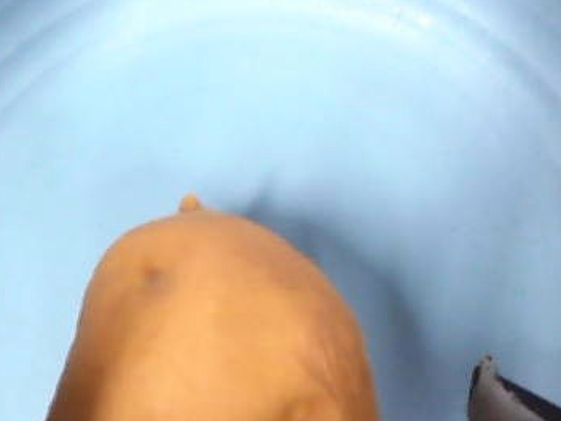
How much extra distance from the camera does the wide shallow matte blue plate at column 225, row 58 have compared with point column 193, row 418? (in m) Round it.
0.08 m.
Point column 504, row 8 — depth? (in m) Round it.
It's about 0.17 m away.
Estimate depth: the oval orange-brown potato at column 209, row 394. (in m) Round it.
Close to 0.11 m.
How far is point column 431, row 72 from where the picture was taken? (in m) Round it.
Depth: 0.18 m.
